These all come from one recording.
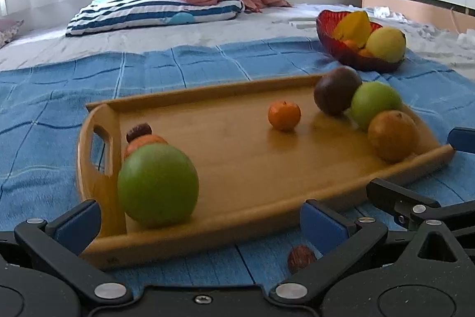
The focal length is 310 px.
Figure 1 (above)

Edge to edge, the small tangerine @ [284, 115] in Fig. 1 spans 1.5 inches.
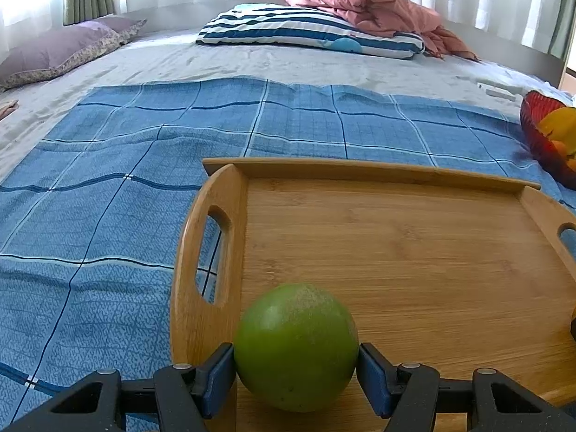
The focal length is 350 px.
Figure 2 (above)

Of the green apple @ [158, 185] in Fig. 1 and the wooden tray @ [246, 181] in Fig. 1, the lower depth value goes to the green apple.
